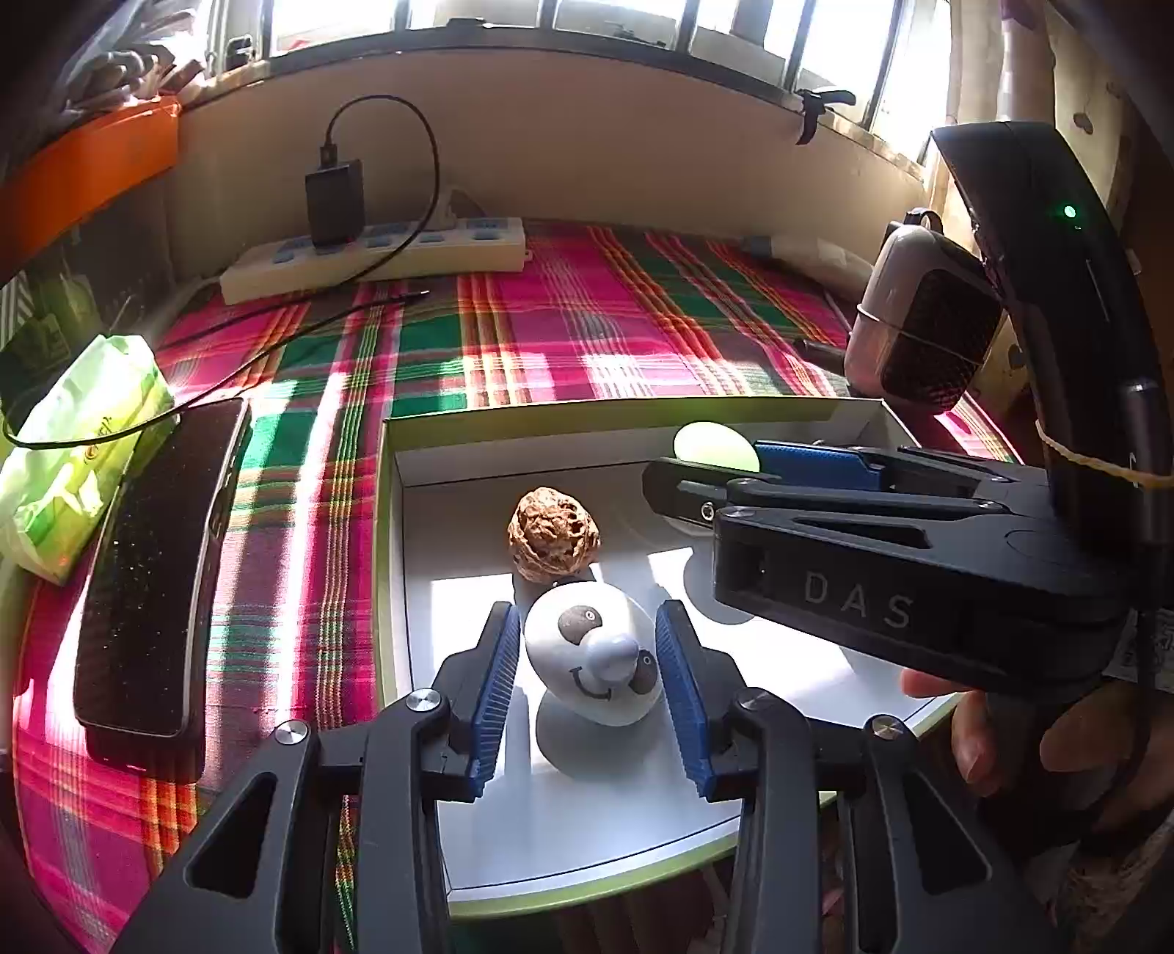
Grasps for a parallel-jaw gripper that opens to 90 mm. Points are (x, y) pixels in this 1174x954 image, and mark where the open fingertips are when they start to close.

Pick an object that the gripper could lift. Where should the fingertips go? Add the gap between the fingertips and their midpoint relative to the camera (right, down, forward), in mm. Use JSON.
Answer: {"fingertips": [[495, 621], [598, 502]], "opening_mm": 61, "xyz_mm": [-12, 20, 152]}

